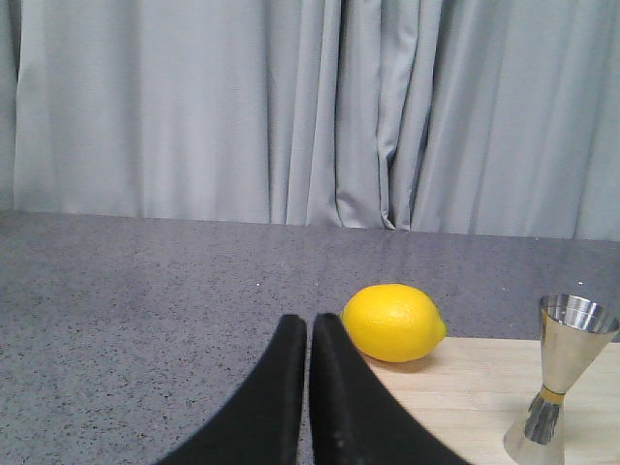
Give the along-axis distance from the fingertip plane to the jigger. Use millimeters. 170 mm
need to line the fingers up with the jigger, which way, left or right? Right
